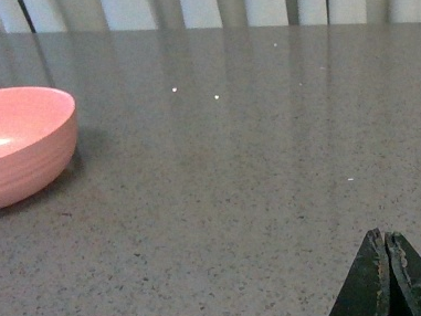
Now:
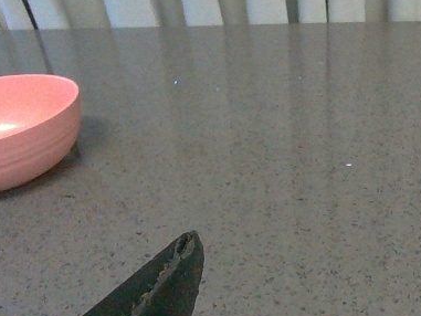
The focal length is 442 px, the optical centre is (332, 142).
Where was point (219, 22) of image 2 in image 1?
[218, 24]
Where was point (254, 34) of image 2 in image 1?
[254, 37]
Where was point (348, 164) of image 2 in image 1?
[350, 178]
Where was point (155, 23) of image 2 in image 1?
[154, 26]
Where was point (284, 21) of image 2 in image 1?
[284, 23]
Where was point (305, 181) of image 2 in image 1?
[306, 197]
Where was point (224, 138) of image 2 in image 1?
[224, 151]
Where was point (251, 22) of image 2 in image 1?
[250, 24]
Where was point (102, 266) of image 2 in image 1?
[99, 291]
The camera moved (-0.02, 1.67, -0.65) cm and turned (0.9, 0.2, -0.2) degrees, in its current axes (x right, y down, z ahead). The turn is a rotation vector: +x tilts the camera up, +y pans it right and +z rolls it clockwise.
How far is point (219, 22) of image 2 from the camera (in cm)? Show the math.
Match in image 1: (218, 24)
Lens distortion: small
With the camera's turn undone = (218, 24) rotated by (-0.9, -0.2, 0.2) degrees = (217, 31)
Disparity in y = 31 − 22 = 9 px, too small to triangulate
Estimated depth ≈ 71.1 cm
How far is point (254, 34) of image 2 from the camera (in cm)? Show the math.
Match in image 1: (254, 37)
Lens distortion: small
With the camera's turn undone = (254, 37) rotated by (-0.9, -0.2, 0.2) degrees = (253, 44)
Disparity in y = 44 − 34 = 10 px
Pixels from centre = 44 − 142 = -98 px
Depth = (focal length × move down − pixels from centre × move ahead) / disparity = (442 × 1.67 − (-98) × (-0.65)) / 10 = (738.14 − 63.7) / 10 = 674.44 / 10 = 67.4 cm
